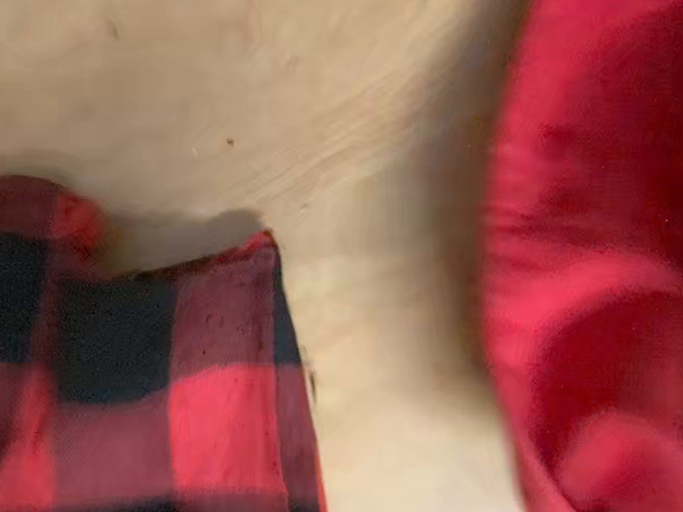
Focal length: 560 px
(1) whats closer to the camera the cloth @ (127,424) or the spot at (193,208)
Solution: the cloth @ (127,424)
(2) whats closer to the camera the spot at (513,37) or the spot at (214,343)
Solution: the spot at (214,343)
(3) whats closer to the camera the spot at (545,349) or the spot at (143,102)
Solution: the spot at (545,349)
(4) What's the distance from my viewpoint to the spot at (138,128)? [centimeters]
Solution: 18.0 centimetres
